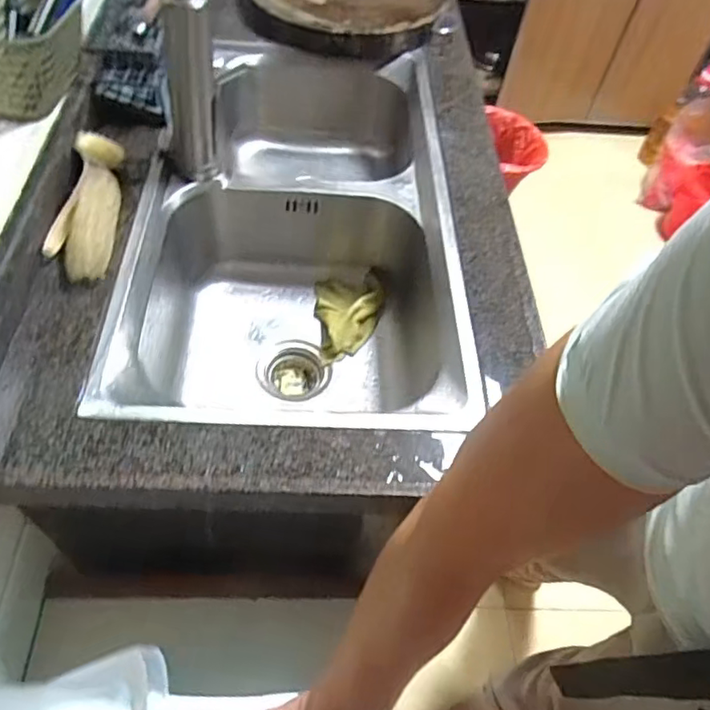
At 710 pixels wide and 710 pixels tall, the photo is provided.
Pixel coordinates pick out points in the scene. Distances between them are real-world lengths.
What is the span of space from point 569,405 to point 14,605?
58.0 centimetres

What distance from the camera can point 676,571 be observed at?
1.548 feet

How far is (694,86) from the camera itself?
2.00 meters

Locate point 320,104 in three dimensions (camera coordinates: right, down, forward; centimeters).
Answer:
(-6.2, -43.0, 101.9)

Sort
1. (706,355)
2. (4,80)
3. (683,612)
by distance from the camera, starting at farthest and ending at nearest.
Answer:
(4,80), (683,612), (706,355)

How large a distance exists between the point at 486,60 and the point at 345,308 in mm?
1766

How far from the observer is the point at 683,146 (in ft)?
6.34

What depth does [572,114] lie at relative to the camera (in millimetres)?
2241

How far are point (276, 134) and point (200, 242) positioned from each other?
0.32m

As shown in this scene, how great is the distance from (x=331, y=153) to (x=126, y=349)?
0.62 metres

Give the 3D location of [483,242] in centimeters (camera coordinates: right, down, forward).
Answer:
(15.9, -13.9, 73.9)

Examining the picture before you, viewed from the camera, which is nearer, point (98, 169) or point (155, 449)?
point (155, 449)

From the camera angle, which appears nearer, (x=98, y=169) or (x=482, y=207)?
(x=98, y=169)

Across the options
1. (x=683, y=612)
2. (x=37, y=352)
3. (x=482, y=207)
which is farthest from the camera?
(x=482, y=207)

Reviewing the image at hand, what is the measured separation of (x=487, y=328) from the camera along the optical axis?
655mm

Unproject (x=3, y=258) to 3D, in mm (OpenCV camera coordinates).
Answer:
(-350, -96, 571)

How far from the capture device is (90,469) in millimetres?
504

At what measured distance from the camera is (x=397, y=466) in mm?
537

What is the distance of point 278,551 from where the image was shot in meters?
0.72

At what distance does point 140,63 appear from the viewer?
768 mm

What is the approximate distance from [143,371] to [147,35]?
0.49 m

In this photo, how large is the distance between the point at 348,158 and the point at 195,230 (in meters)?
0.38

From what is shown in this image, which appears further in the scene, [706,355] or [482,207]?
[482,207]
